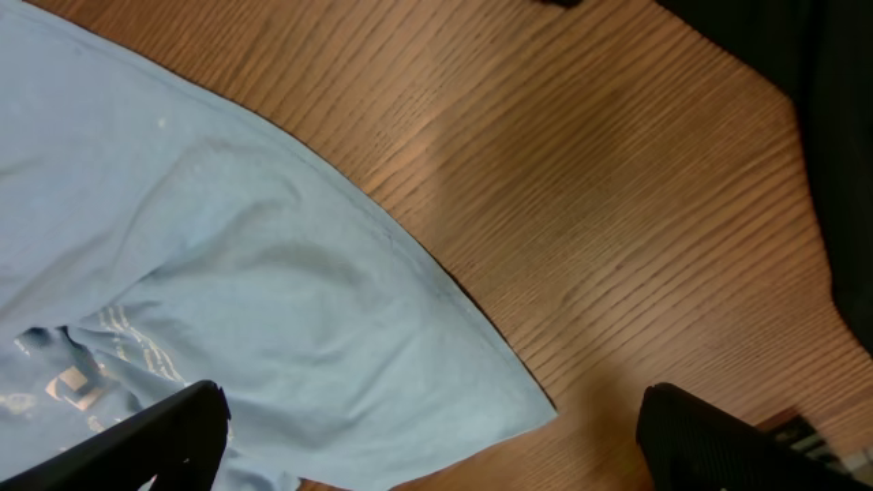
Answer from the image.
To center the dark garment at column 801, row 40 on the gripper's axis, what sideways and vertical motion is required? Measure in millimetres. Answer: Shift 211 mm to the right and 73 mm up.
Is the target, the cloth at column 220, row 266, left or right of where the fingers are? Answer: Left, I think.
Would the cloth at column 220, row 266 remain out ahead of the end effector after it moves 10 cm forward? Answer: Yep.
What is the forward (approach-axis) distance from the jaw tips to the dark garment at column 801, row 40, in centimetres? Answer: Estimated 20.8 cm.
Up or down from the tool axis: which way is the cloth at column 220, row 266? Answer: For pointing at the cloth at column 220, row 266, the required vertical shift in the end effector's frame is down.
